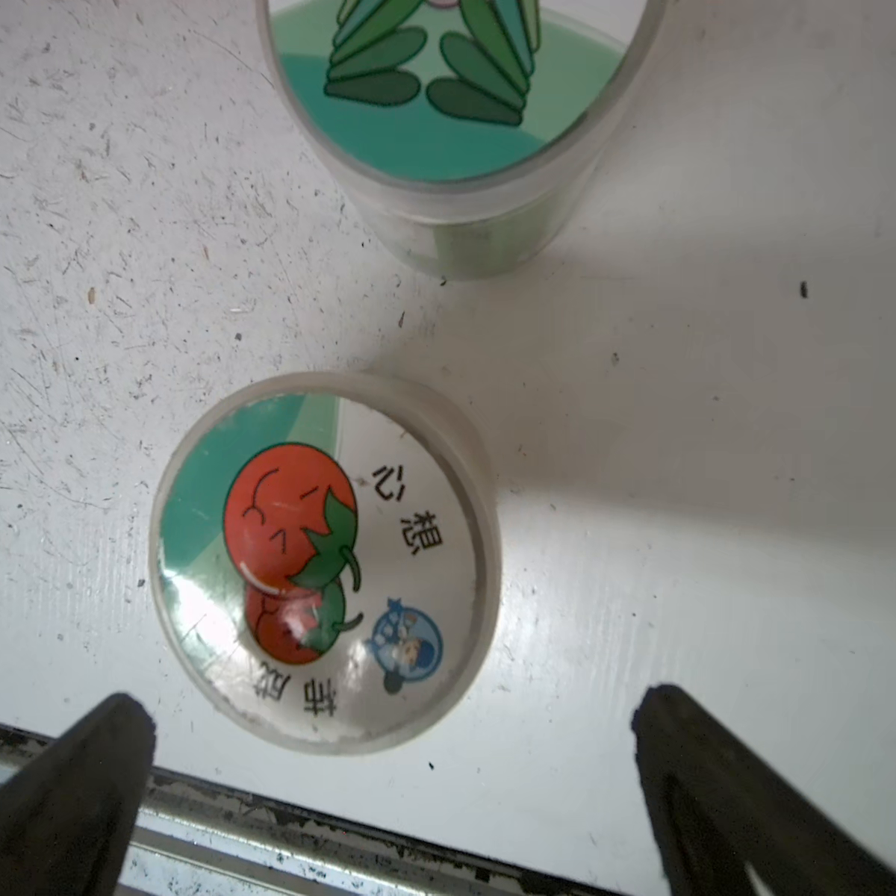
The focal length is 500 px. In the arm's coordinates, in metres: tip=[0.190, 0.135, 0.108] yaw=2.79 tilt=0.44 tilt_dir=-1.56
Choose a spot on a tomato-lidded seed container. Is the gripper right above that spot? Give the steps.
Tomato-lidded seed container: at (323, 576)
Spot straight below the gripper: (396, 682)
Error right in the picture: about -0.016 m
Error up in the picture: about 0.022 m
Picture right, in the arm's axes = (cos(yaw), sin(yaw)) = (cos(2.79), sin(2.79)) = (-0.939, 0.344)
Picture up, in the arm's axes = (-sin(yaw), cos(yaw)) = (-0.344, -0.939)
Move = error right * picture right + error up * picture up = -0.016 * (-0.939, 0.344) + 0.022 * (-0.344, -0.939) = (0.007, -0.026) m
Goal = tip + move = (0.190, 0.135) + (0.007, -0.026) = (0.197, 0.109) m
Length of the move = sqrt(0.007^2 + (-0.026)^2) = 0.027 m
Lined up (within 0.02 m)? 0.027 >= 0.02, so no
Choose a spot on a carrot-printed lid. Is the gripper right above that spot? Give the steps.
Carrot-printed lid: at (443, 88)
Spot straight below the gripper: (396, 682)
Error right in the picture: about 0.008 m
Error up in the picture: about 0.117 m
Picture right, in the arm's axes = (cos(yaw), sin(yaw)) = (cos(2.79), sin(2.79)) = (-0.939, 0.344)
Picture up, in the arm's axes = (-sin(yaw), cos(yaw)) = (-0.344, -0.939)
Move = error right * picture right + error up * picture up = 0.008 * (-0.939, 0.344) + 0.117 * (-0.344, -0.939) = (-0.048, -0.107) m
Goal = tip + move = (0.190, 0.135) + (-0.048, -0.107) = (0.142, 0.028) m
Length of the move = sqrt((-0.048)^2 + (-0.107)^2) = 0.117 m
Lined up (within 0.02 m)? 0.117 >= 0.02, so no
